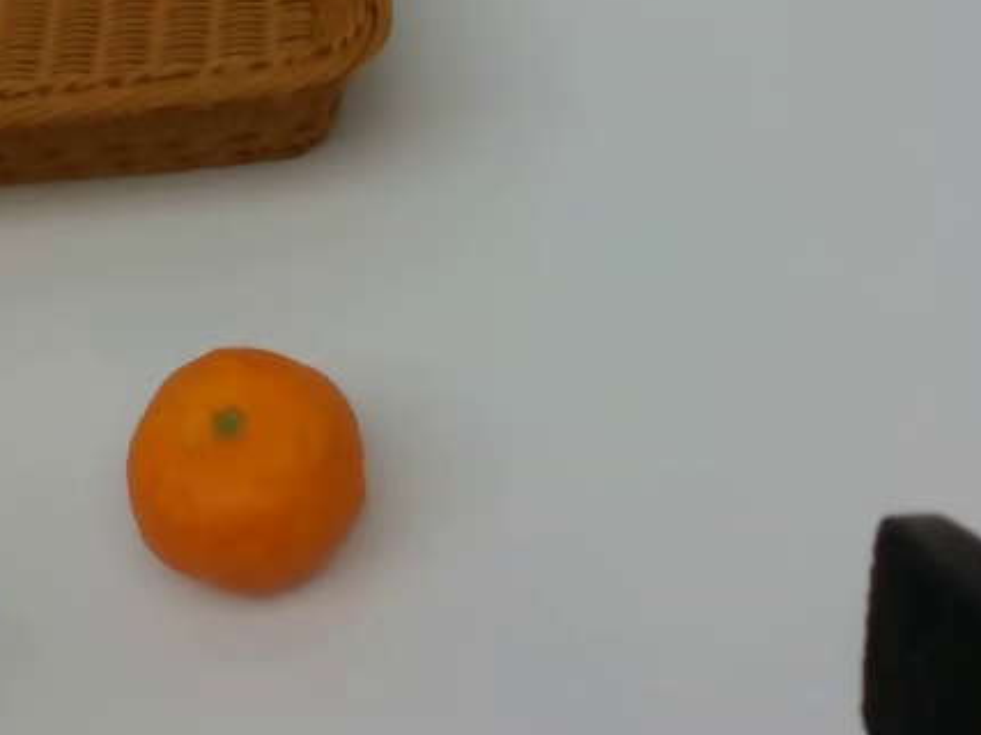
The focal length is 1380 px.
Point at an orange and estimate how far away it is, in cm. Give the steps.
Location: (246, 481)
Endpoints: (195, 575), (301, 364)
Span in pixels = √((301 − 195)² + (575 − 364)²) = 236 px
True span ≈ 7.0 cm
Depth = focal length × true span ÷ span in pixels = 1380 × 7.0 ÷ 236 = 40.9 cm
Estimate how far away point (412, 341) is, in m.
0.484
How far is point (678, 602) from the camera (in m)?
0.408
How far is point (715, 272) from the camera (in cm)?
49.3
